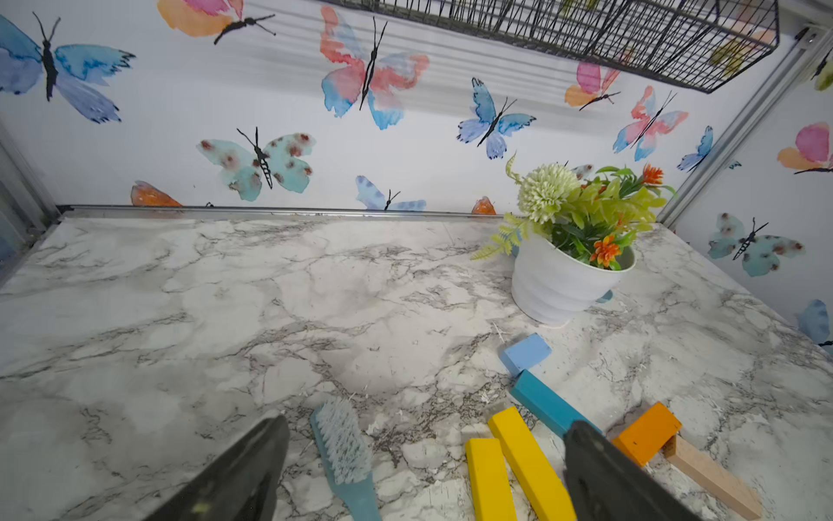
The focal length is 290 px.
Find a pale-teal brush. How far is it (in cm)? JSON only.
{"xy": [344, 447], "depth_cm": 24.4}
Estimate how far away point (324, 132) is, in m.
0.42
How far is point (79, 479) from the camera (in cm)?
20.8
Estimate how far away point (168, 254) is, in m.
0.36
